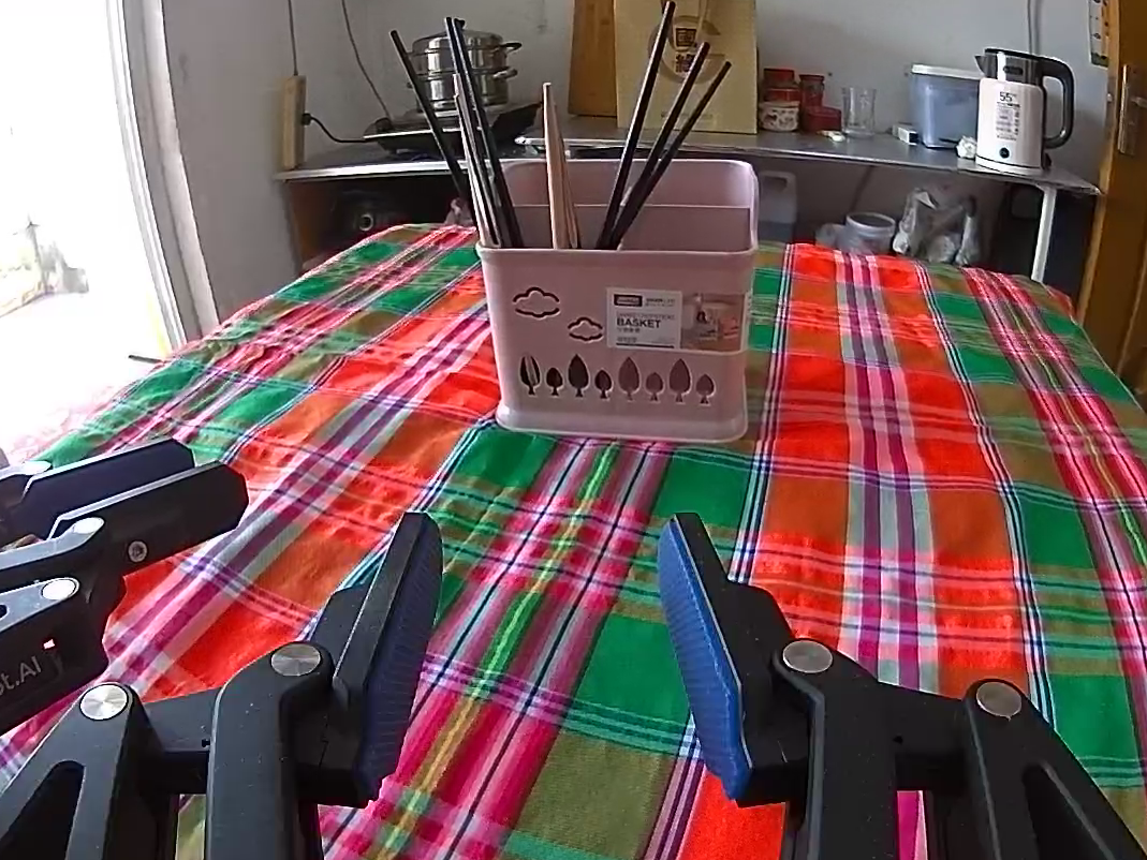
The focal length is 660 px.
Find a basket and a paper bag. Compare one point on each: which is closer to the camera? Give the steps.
Basket: pixel (630, 346), depth ≈ 35.0 cm
Paper bag: pixel (724, 17), depth ≈ 122.4 cm
Depths: 35.0 < 122.4
Answer: basket
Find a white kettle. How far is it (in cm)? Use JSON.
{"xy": [1011, 94], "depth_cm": 92.3}
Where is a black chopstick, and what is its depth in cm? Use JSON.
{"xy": [647, 181], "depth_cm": 33.6}
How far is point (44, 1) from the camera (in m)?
2.02
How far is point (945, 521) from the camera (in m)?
0.27
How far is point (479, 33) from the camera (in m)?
1.42
